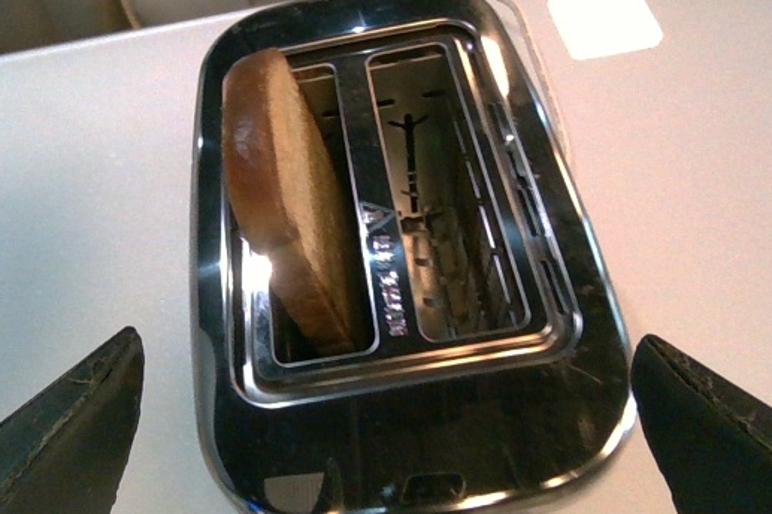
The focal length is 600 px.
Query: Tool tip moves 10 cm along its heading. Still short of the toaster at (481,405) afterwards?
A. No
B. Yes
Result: A
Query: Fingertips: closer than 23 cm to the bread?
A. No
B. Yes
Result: B
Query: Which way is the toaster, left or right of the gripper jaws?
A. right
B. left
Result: A
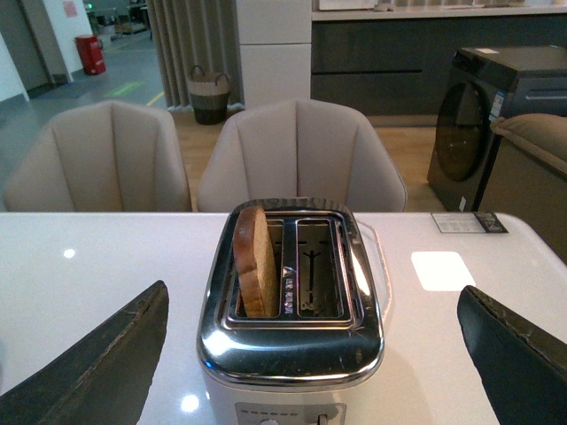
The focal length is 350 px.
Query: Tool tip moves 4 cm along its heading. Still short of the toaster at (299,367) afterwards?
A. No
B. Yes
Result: B
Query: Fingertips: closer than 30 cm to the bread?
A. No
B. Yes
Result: B
